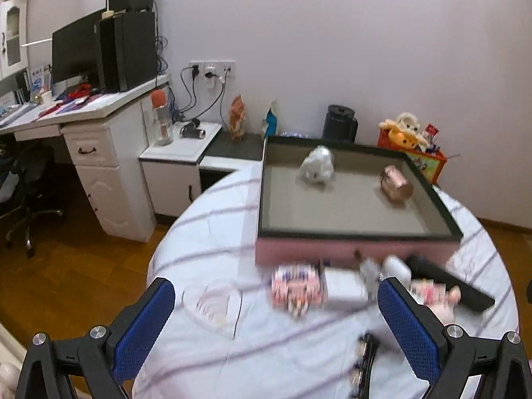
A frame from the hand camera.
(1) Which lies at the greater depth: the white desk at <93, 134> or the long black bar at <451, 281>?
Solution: white desk
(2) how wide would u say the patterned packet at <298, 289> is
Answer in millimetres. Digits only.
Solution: 57
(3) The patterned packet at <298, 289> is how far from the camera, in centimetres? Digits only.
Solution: 24.1
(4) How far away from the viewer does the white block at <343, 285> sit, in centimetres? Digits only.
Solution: 24.7
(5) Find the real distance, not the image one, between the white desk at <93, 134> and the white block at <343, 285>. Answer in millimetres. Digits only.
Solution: 992
